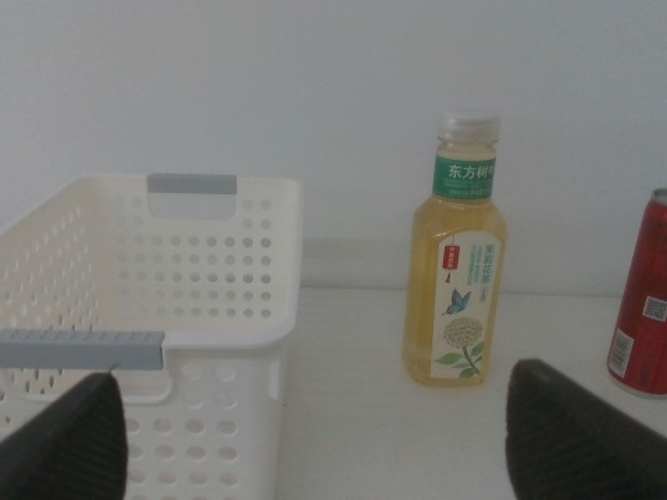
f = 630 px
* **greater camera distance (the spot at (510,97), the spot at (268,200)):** The spot at (510,97)
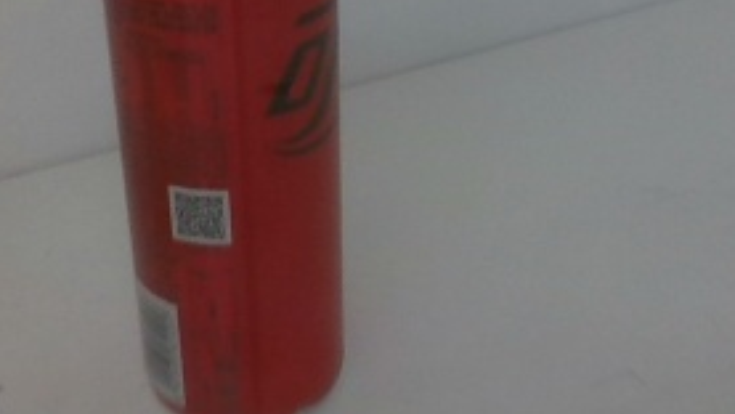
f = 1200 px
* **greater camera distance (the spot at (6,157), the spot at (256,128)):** The spot at (6,157)
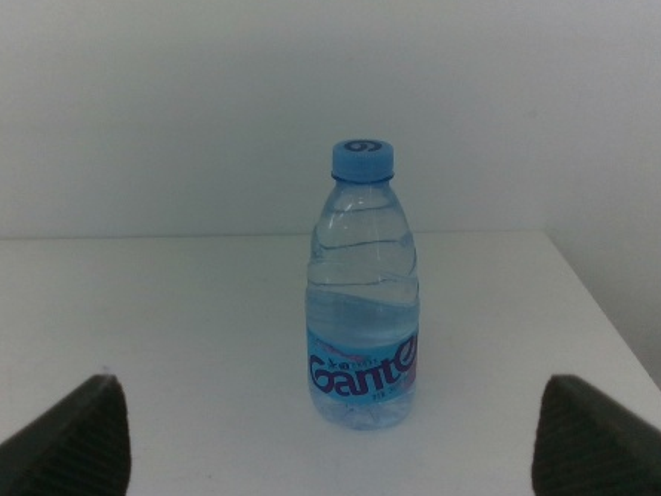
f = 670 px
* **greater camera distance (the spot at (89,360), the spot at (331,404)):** The spot at (89,360)
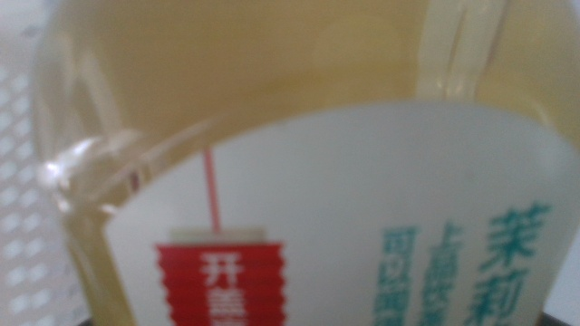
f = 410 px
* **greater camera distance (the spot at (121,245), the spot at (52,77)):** The spot at (52,77)
